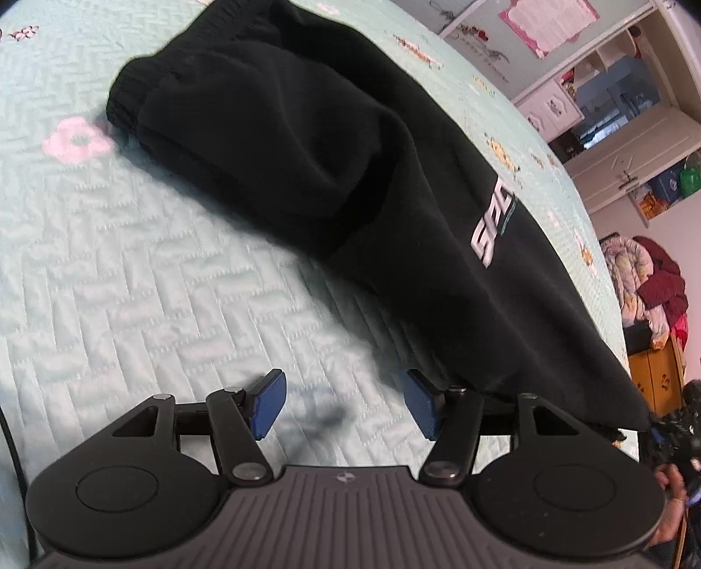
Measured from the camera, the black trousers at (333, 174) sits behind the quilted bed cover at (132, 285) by 4 centimetres.
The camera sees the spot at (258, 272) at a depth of 19 centimetres.
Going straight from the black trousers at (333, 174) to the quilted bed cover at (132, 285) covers 13 centimetres.
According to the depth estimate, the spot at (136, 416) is 8 centimetres from the camera.
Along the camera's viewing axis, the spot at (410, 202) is 17 centimetres out.
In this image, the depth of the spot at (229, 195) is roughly 19 centimetres.
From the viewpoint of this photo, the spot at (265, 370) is 17 centimetres away.
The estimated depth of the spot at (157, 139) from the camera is 16 centimetres.
